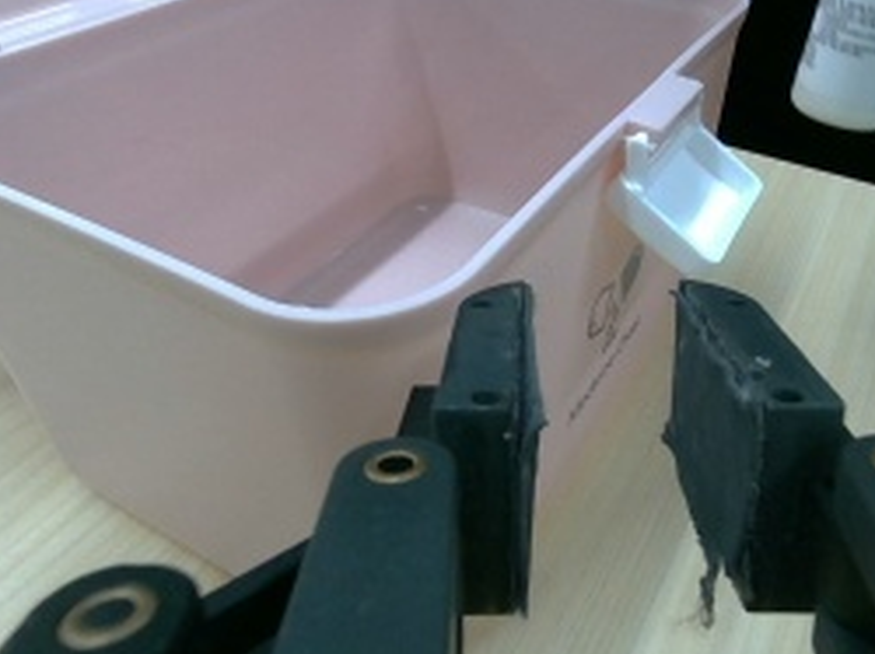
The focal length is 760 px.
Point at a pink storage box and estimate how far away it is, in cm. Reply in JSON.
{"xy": [225, 183], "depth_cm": 27.4}
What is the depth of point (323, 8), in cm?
28.9
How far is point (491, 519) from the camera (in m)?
0.076
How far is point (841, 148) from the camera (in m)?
0.881
